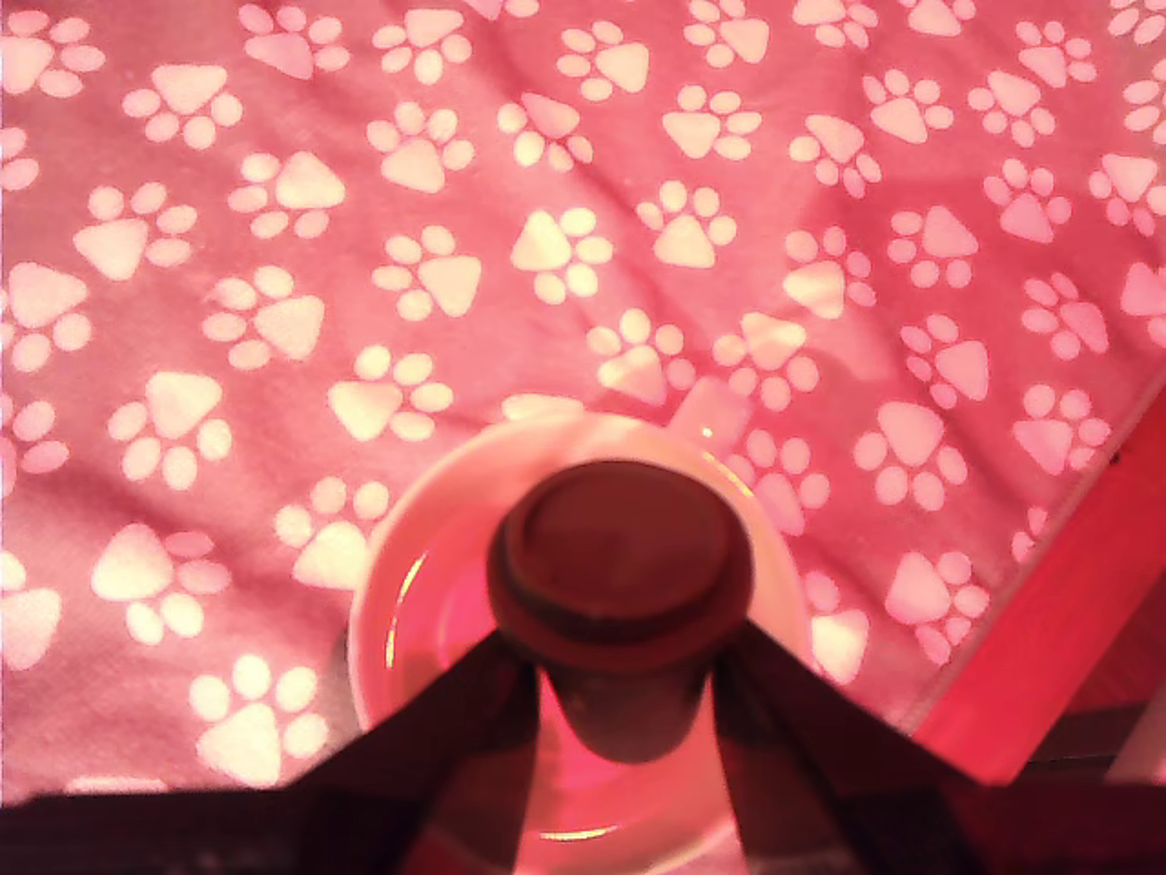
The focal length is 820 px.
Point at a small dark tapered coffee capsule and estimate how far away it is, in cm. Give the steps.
Pixel: (622, 564)
Edge pixels: (557, 697), (674, 471)
Apparent size = sqrt((674 - 557)^2 + (697 - 471)^2) = 254 px
True size ≈ 3.4 cm
Distance from the camera = focal length * true size / apparent size = 820 * 3.4 / 254 = 11.0 cm
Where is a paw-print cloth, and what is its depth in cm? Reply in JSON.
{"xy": [321, 237], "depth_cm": 24.9}
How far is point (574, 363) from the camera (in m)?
0.25
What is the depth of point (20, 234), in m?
0.24
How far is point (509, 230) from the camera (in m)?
0.26
